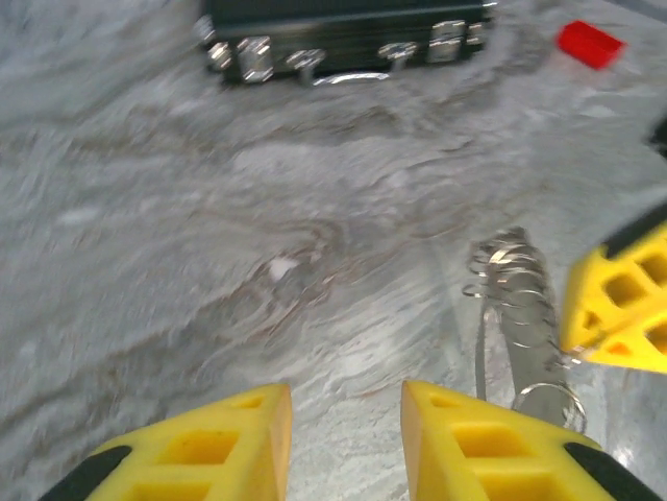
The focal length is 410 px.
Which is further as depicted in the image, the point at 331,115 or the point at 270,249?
the point at 331,115

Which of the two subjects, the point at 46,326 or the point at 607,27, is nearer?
the point at 46,326

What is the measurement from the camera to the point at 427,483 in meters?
0.07

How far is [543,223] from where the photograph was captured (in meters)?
0.34

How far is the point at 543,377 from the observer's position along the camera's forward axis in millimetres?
152

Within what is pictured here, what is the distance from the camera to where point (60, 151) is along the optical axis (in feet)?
1.24

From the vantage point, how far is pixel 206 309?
29.2 cm

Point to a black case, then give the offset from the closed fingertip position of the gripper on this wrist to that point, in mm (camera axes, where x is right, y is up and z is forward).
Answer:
(344, 32), offset (4, 247, 302)

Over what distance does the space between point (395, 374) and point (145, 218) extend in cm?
23.4

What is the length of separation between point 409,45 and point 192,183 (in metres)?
0.26

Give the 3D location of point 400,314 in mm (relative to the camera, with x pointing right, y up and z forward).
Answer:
(44, -45, 291)

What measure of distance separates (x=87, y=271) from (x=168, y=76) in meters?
0.24

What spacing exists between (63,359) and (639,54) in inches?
25.58

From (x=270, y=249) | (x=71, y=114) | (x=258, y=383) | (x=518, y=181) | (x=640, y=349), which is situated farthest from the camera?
(x=71, y=114)

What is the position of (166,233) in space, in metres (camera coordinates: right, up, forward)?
(-0.139, 0.014, 0.328)

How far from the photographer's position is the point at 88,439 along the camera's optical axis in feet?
0.80

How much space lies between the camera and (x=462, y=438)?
7.1 cm

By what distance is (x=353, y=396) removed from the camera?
260 mm
